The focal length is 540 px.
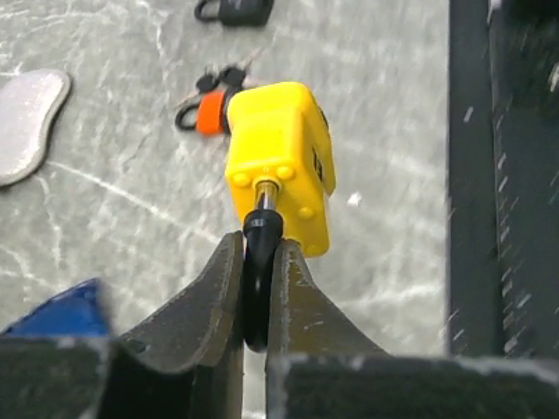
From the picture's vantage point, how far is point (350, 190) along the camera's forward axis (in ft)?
1.472

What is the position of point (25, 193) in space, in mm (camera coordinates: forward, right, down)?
(555, -259, -17)

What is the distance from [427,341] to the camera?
377 millimetres

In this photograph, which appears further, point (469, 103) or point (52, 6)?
point (52, 6)

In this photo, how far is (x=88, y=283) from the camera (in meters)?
0.457

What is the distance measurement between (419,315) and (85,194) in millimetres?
334

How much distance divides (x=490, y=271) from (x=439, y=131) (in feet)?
0.415

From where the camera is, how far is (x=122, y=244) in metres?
0.490

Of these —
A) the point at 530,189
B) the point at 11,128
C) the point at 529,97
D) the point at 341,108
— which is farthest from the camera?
the point at 11,128

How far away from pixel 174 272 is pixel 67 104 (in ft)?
0.869

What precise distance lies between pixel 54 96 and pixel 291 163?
52.4 centimetres

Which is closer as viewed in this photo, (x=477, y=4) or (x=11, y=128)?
(x=477, y=4)

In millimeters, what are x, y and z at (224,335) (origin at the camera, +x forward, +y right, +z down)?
(83, -8, 19)

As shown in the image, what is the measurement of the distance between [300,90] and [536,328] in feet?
0.915

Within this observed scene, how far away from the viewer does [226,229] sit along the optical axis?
0.466 meters

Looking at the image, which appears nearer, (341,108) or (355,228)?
(355,228)

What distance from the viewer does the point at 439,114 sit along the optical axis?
1.500 feet

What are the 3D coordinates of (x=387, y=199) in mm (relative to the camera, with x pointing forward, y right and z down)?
(436, 87, -9)

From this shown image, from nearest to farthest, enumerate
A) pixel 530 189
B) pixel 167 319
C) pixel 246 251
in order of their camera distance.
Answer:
pixel 167 319, pixel 246 251, pixel 530 189

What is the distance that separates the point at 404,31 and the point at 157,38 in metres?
0.278

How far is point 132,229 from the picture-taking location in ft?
1.624

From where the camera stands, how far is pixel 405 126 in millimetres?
461

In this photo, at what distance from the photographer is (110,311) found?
462 millimetres
